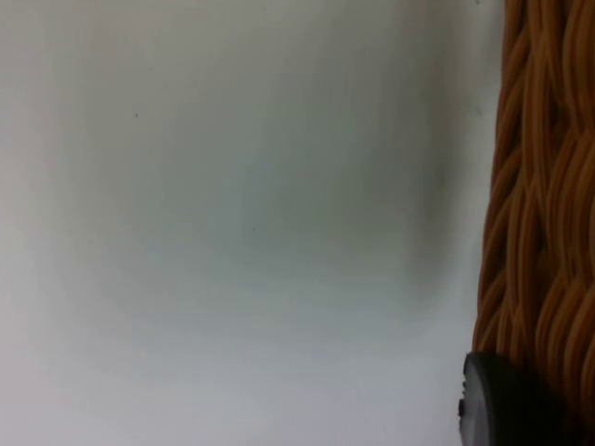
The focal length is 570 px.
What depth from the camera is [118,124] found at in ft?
0.844

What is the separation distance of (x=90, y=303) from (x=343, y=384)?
149 millimetres

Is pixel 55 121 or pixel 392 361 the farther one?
pixel 392 361

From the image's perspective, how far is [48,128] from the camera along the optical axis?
0.805 feet

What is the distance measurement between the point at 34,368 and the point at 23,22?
5.77 inches

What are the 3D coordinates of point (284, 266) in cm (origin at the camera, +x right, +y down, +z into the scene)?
(-0.7, 2.3, 30.1)

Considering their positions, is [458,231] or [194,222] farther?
[458,231]

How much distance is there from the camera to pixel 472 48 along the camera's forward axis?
33.7 centimetres

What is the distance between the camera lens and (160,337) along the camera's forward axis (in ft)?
0.907

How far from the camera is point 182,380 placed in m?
0.284

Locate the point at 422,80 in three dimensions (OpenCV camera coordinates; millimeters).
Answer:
(70, -80, 324)

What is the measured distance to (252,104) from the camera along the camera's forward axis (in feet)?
0.926

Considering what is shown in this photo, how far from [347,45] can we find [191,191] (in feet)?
0.366

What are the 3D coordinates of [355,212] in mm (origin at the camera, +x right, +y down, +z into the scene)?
(32, -6, 316)

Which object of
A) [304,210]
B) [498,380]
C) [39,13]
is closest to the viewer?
[498,380]

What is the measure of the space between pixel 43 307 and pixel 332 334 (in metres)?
0.149

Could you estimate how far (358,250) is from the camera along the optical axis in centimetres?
32.0

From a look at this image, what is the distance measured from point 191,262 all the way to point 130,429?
85 mm

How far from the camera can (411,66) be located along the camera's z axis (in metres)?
0.320

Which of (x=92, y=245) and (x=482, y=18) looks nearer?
(x=92, y=245)

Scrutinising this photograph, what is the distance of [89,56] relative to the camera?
249 millimetres

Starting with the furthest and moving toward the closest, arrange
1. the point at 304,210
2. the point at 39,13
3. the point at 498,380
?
the point at 304,210 > the point at 39,13 > the point at 498,380

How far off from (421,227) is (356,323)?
0.068 meters
